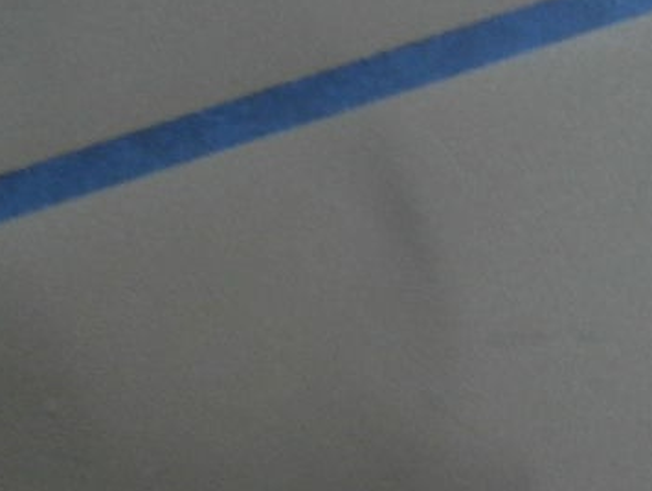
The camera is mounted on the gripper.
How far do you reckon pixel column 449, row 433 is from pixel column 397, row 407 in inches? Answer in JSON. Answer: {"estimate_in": 0.5}
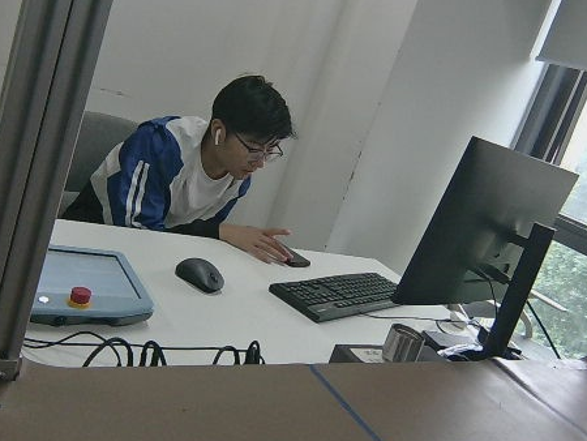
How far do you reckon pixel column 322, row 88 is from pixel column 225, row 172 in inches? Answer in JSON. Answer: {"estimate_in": 41.4}
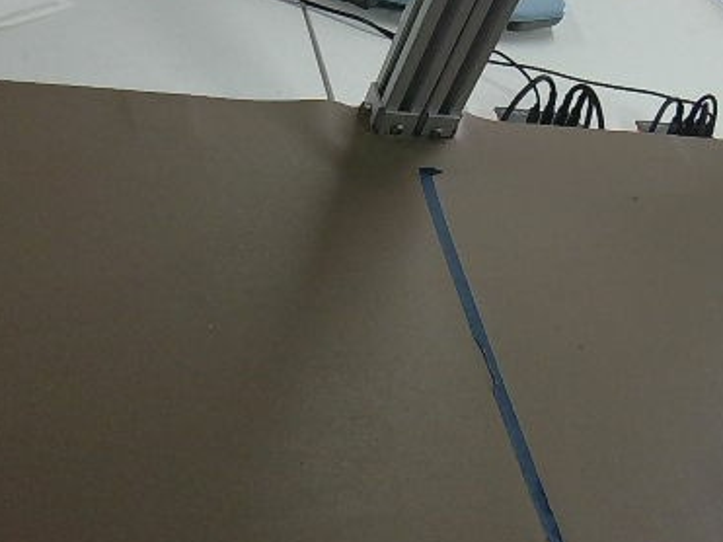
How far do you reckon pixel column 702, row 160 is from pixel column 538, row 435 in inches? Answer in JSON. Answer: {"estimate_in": 14.3}
